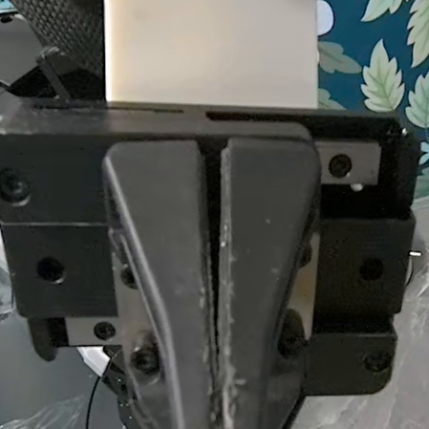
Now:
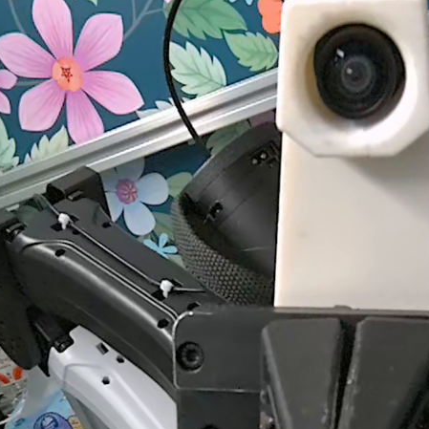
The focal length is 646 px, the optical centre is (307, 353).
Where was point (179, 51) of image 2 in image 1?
out of view
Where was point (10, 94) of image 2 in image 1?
out of view
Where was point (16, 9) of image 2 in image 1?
out of view
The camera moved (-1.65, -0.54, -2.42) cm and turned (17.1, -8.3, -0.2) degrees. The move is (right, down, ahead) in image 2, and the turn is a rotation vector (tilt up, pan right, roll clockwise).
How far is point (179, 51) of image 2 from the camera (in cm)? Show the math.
In image 1: out of view, so can't triangulate
Estimated depth ≈ 62.0 cm
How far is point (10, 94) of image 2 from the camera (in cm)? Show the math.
In image 1: out of view, so can't triangulate
Estimated depth ≈ 64.0 cm
